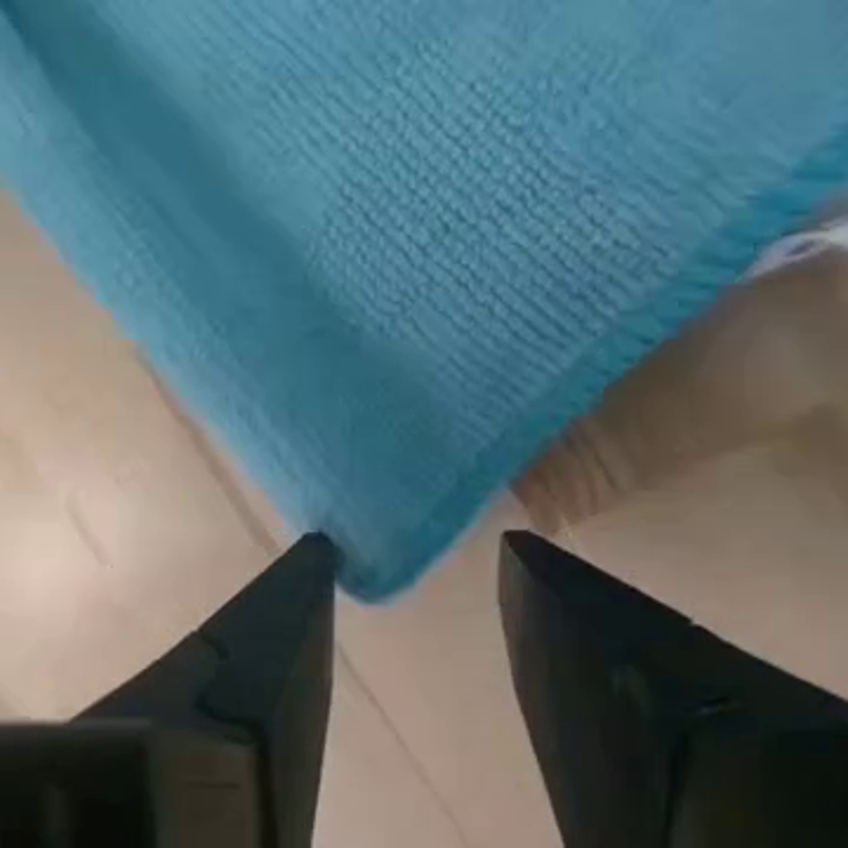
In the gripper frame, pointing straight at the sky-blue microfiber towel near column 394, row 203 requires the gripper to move up.
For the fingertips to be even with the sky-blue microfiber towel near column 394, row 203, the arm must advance 18 millimetres.
